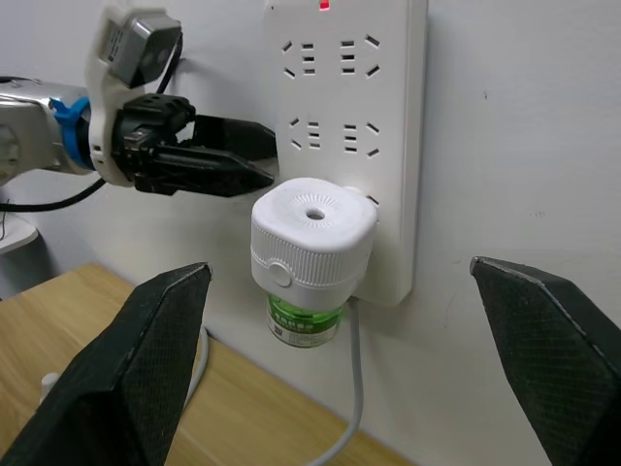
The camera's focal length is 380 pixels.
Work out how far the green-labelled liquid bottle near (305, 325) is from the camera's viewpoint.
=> 21 centimeters
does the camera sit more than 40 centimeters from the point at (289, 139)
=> no
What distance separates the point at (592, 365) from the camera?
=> 6 centimeters
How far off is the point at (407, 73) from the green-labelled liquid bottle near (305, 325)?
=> 15 centimeters
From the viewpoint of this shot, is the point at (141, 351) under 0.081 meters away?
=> yes
